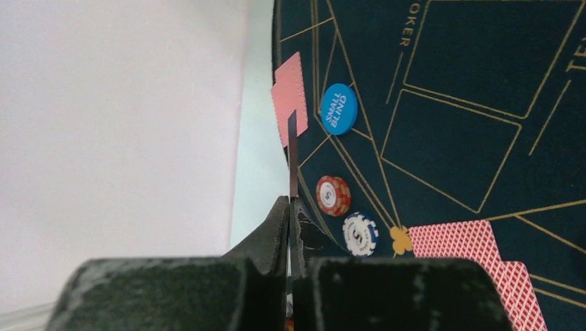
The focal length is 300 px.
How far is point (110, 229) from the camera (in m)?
0.501
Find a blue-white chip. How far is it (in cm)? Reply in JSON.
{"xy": [361, 230], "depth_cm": 27.0}
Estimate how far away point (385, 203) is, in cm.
25.4
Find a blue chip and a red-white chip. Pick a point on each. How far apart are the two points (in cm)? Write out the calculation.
Blue chip: at (338, 103), depth ≈ 28.9 cm
Red-white chip: at (332, 192), depth ≈ 30.0 cm
Gap across the image ≈ 8.8 cm
Depth gap = 30.0 − 28.9 = 1.1 cm
Straight-line distance = √(gap across the image² + depth gap²) = √(8.8² + 1.1²) = 8.9 cm
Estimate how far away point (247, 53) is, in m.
0.490
